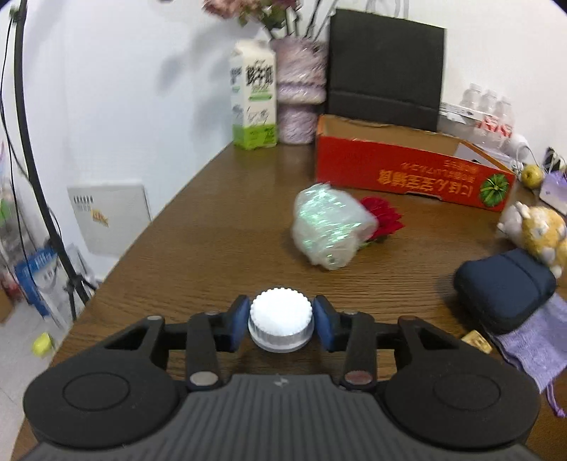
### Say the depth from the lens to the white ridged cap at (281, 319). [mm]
The white ridged cap at (281, 319) sits about 135 millimeters away.

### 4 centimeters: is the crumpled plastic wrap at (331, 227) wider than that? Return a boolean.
true

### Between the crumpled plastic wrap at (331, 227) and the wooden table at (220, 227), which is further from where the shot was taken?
I think the wooden table.

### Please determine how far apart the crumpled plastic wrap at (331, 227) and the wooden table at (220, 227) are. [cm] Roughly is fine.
Around 13 centimeters, point to point.

